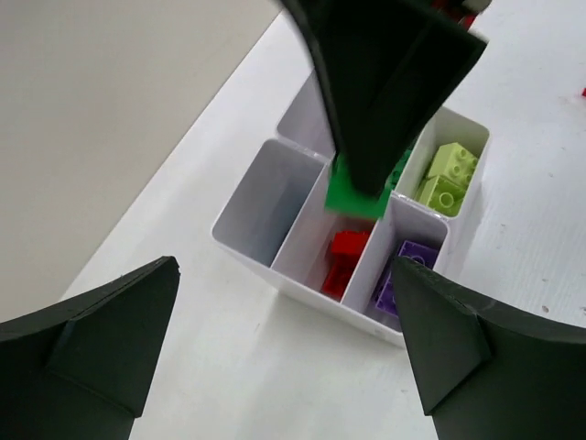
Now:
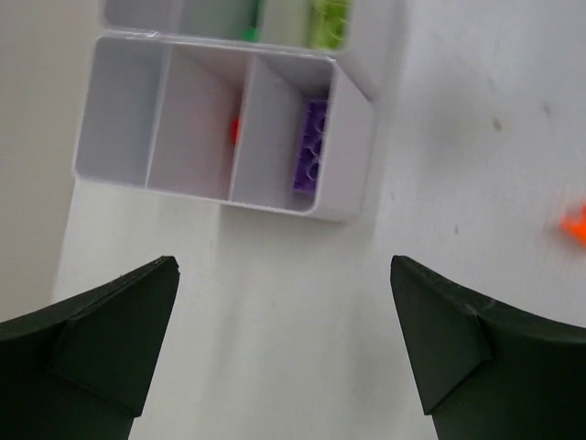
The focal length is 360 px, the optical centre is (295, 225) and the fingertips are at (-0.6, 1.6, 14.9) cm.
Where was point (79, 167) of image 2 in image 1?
[214, 232]
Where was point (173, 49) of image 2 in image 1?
[326, 170]
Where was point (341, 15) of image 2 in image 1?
[451, 191]
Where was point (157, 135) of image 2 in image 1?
[292, 229]
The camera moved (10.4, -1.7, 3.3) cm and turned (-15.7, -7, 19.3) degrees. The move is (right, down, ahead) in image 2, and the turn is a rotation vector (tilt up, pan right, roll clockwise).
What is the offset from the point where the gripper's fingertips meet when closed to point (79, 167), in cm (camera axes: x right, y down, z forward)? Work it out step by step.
In image 1: (214, 232)
Lens distortion: small
Corrected for the turn = (214, 232) rotated by (15.7, 7, -19.3) degrees = (248, 154)
Shift in x = 248 - 79 = 169 px
Pixels from centre = 248 - 295 = -47 px
Depth = (focal length * move right - pixels from centre * move ahead) / shift = (360 * 10.4 - (-47) * 3.3) / 169 = (3744 - (-155.1)) / 169 = 3899.1 / 169 = 23.1 cm
Right of the camera ~ -14.1 cm
Down from the camera ~ -3.8 cm
From the fingertips = (right, down, depth) - fingertips = (-14.1, -3.8, 23.1) - (-0.6, 1.6, 14.9) = (-13.5, -5.4, 8.2) cm
Between the fingers? no
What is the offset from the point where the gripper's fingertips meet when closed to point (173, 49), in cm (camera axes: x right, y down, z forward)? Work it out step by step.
In image 1: (326, 170)
Lens distortion: small
Corrected for the turn = (326, 170) rotated by (15.7, 7, -19.3) degrees = (335, 46)
Shift in x = 335 - 173 = 162 px
Pixels from centre = 335 - 295 = 40 px
Depth = (focal length * move right - pixels from centre * move ahead) / shift = (360 * 10.4 - 40 * 3.3) / 162 = (3744 - 132) / 162 = 3612 / 162 = 22.3 cm
Right of the camera ~ -7.7 cm
Down from the camera ~ -11.0 cm
From the fingertips = (right, down, depth) - fingertips = (-7.7, -11.0, 22.3) - (-0.6, 1.6, 14.9) = (-7.1, -12.6, 7.4) cm
Between the fingers? no
